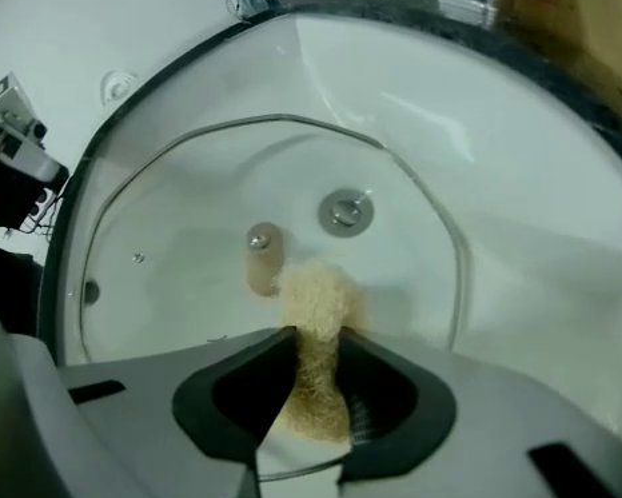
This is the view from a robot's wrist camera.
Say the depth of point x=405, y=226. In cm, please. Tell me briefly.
In this image, the depth of point x=405, y=226 is roughly 19.4 cm.
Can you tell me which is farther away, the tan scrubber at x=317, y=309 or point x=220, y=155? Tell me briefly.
Comparing point x=220, y=155 and the tan scrubber at x=317, y=309, the more distant object is point x=220, y=155.
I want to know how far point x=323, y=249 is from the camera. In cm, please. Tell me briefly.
Point x=323, y=249 appears at a camera distance of 20.9 cm.
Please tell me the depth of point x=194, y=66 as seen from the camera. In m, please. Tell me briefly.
The estimated depth of point x=194, y=66 from the camera is 0.180 m.
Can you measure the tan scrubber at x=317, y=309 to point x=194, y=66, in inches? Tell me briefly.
The tan scrubber at x=317, y=309 and point x=194, y=66 are 12.4 in apart.
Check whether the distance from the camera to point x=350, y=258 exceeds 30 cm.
No.
